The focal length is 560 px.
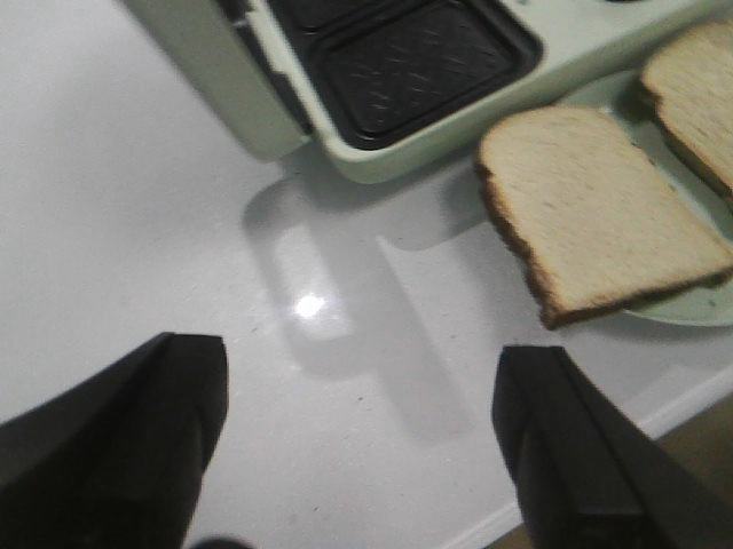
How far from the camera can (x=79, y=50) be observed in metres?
0.585

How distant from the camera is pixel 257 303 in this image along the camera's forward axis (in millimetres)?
374

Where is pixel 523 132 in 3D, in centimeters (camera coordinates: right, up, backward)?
(9.5, 7.1, -34.2)

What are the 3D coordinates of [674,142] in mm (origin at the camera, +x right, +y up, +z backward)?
(189, 66, -349)

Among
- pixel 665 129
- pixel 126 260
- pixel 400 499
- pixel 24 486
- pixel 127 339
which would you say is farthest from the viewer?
pixel 126 260

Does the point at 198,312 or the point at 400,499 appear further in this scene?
the point at 198,312

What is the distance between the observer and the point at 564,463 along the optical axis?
0.077m

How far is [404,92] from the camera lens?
0.364 metres

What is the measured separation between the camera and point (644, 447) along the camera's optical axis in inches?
3.14

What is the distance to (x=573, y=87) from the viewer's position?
1.221 ft

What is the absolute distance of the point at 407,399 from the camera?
1.046 feet

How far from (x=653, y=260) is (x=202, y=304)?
27.8 cm

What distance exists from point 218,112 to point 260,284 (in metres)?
0.143

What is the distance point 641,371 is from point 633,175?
4.38 inches

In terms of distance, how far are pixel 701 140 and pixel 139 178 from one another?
40.5 cm

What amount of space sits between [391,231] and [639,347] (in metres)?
0.163

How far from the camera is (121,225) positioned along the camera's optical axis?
0.439 meters

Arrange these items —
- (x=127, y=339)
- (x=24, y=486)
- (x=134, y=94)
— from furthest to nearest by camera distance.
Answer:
(x=134, y=94)
(x=127, y=339)
(x=24, y=486)

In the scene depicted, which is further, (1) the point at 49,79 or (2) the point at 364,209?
(1) the point at 49,79

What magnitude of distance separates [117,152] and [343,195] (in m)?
0.218

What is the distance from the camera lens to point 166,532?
0.077 m

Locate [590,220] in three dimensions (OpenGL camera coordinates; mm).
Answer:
(123, 16, -311)

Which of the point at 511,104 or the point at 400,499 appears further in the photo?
the point at 511,104
